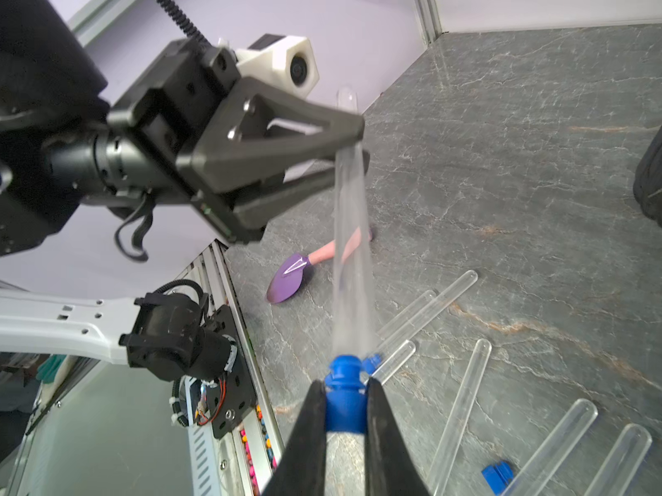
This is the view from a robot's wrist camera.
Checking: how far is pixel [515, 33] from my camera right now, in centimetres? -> 49.1
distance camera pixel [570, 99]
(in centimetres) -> 36.0
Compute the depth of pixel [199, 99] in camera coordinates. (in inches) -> 5.4
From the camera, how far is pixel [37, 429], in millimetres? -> 652
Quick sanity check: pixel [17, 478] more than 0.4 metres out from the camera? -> yes
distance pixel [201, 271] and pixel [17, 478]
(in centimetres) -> 50.8
